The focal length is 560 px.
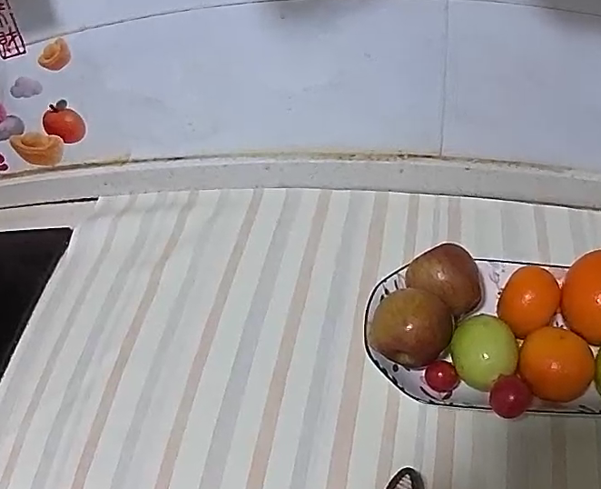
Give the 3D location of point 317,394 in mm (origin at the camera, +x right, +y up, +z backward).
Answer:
(13, -125, -454)

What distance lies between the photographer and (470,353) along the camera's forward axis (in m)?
0.401

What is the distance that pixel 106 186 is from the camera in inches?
26.99

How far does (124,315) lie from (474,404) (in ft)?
1.150

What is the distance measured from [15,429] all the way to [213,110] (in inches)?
15.21

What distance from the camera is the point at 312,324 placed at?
1.664 feet

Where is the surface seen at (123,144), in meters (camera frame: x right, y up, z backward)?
(-0.216, 0.128, -0.652)

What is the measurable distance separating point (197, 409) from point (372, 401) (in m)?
0.151

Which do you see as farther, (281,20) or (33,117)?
(33,117)

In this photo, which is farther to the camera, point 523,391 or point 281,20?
point 281,20

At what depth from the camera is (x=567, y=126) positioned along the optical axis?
1.716ft

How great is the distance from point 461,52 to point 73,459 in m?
0.512

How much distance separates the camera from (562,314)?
0.434m

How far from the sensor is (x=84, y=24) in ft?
1.750

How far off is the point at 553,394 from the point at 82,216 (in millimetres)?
574

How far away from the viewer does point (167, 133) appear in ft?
2.074

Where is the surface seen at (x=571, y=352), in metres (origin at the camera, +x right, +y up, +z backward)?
(0.205, -0.076, -0.382)

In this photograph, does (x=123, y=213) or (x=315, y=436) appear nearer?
(x=315, y=436)

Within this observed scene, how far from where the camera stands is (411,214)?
594 millimetres

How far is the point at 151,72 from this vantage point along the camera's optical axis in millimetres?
571

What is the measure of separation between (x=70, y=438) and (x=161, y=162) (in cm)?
33.9

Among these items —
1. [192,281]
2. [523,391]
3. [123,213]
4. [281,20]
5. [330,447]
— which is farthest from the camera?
[123,213]

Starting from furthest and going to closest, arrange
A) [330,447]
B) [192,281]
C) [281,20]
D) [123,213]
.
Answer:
[123,213], [192,281], [281,20], [330,447]
